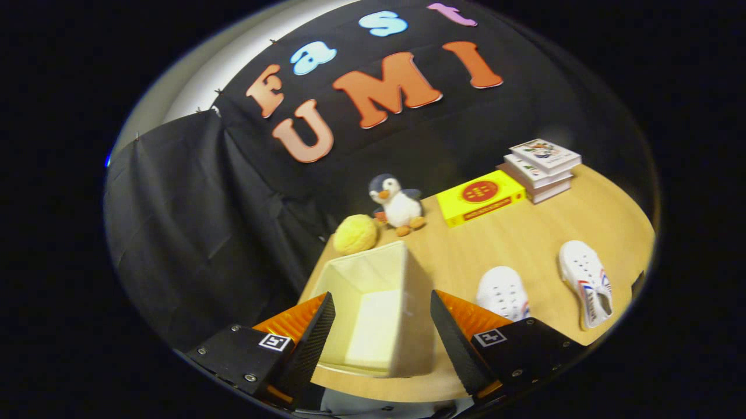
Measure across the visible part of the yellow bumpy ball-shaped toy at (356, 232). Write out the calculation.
Real size ~ 15.8 cm
Edges: (333, 239), (376, 227)
Apparent size = sqrt((376 - 333)**2 + (239 - 227)**2) = 45 px
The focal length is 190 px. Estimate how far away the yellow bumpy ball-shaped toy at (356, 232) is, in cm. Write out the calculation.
Depth = focal length * real size / apparent size = 190 * 15.8 / 45 = 66.7 cm
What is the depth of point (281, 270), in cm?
102.0
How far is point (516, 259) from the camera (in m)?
0.327
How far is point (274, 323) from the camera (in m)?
0.085
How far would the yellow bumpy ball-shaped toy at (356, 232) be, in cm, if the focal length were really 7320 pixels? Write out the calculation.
Depth = focal length * real size / apparent size = 7320 * 15.8 / 45 = 2570.1 cm
